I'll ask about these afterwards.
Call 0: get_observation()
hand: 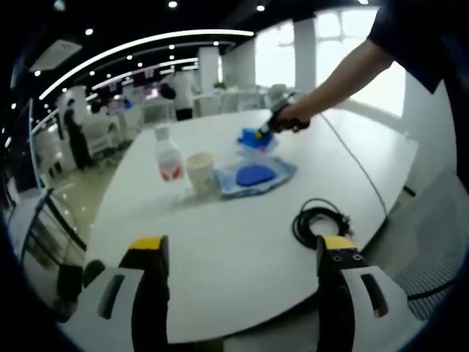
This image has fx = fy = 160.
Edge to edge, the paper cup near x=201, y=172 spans 54 mm.
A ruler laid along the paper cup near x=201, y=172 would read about 96 mm.
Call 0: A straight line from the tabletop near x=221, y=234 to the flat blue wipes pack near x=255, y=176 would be 186 mm long.
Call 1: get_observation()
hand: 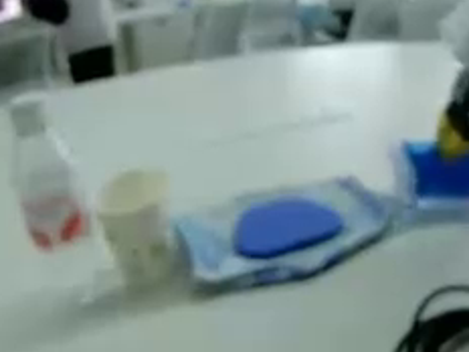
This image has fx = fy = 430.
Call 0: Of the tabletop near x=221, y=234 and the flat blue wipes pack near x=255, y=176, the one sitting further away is the flat blue wipes pack.
